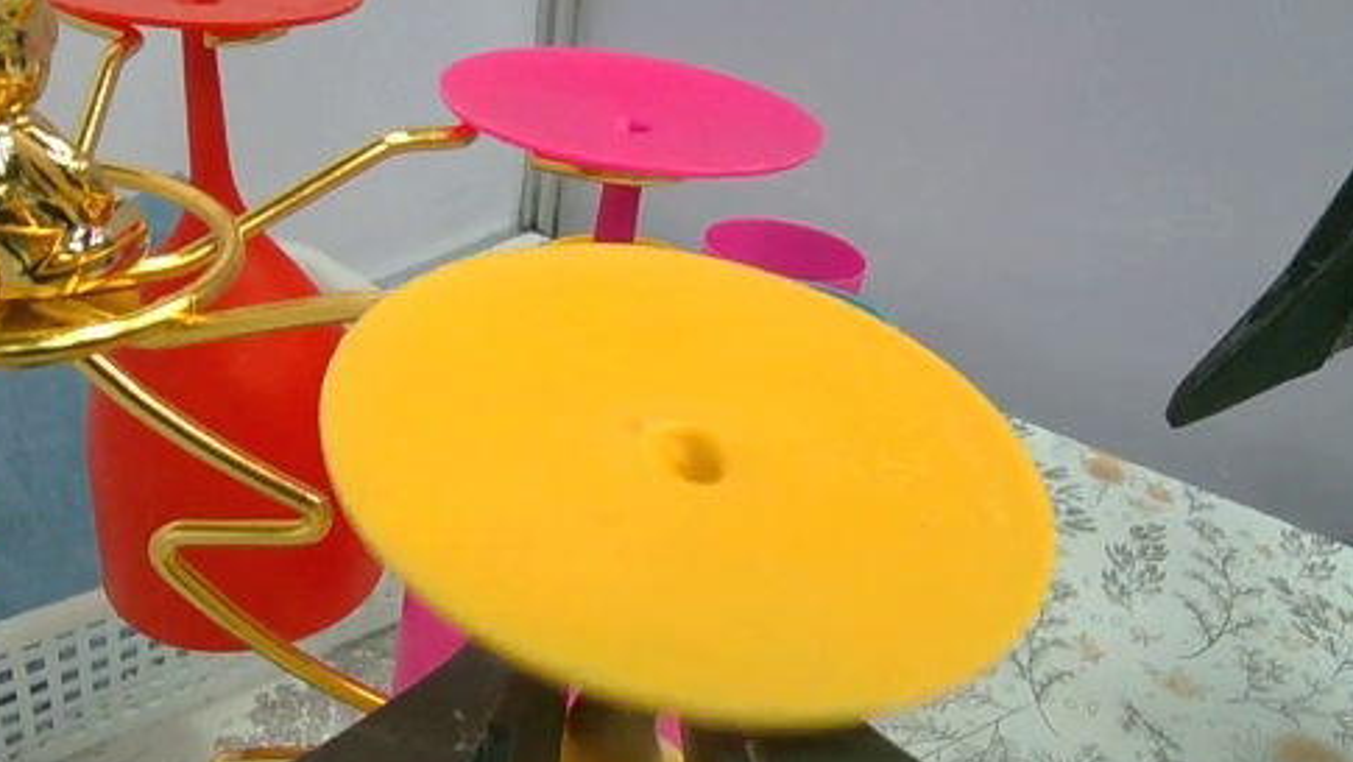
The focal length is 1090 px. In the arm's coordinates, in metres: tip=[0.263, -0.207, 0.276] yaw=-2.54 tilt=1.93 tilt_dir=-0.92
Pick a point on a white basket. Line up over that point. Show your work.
White basket: pixel (37, 688)
Going straight down, the gripper lands at: (609, 587)
Gap right in the picture ≈ -0.179 m
Gap up in the picture ≈ 0.164 m, ignoring height (the point only appears below the landing spot because of the viewpoint)
Picture right, in the arm's axes = (cos(yaw), sin(yaw)) = (cos(-2.54), sin(-2.54)) = (-0.824, -0.566)
Picture up, in the arm's axes = (-sin(yaw), cos(yaw)) = (0.566, -0.824)
Move = gap right * picture right + gap up * picture up = -0.179 * (-0.824, -0.566) + 0.164 * (0.566, -0.824) = (0.240, -0.034) m
New position = tip + move = (0.263, -0.207) + (0.240, -0.034) = (0.503, -0.241) m
Distance to move = sqrt(0.240^2 + (-0.034)^2) = 0.242 m
Already lined up (within 0.02 m)? 0.242 >= 0.02, so no
